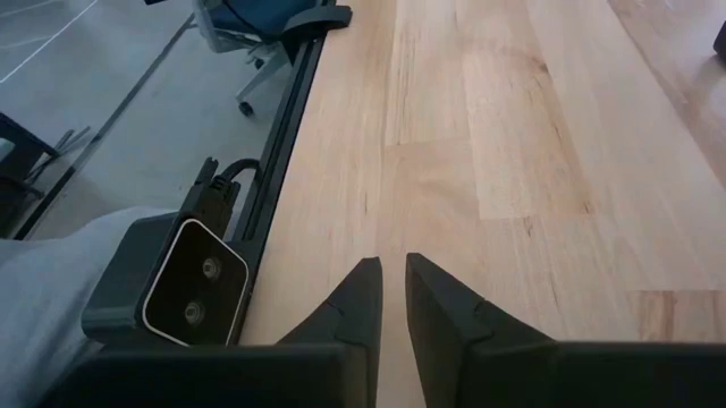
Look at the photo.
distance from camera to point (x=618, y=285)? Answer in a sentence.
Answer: From where the picture was taken, point (x=618, y=285) is about 133 millimeters away.
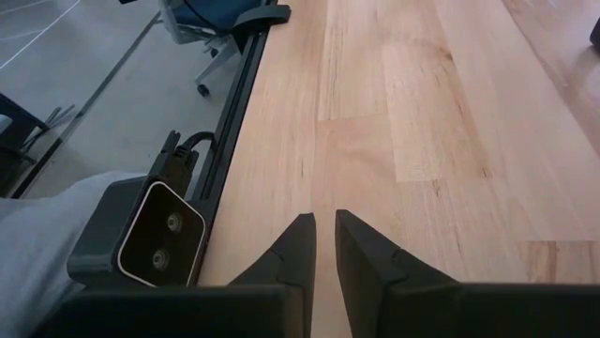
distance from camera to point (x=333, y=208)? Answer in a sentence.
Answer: From where the picture was taken, point (x=333, y=208) is about 165 millimeters away.
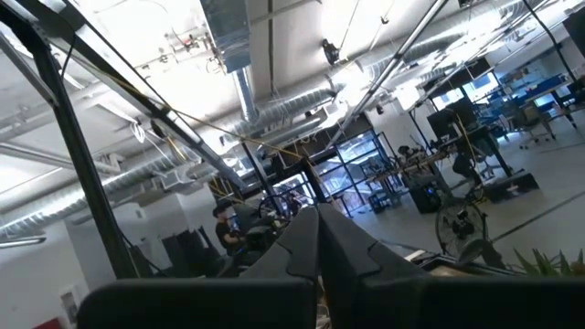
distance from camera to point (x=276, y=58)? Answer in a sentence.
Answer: From where the picture was taken, point (x=276, y=58) is about 3265 millimeters away.
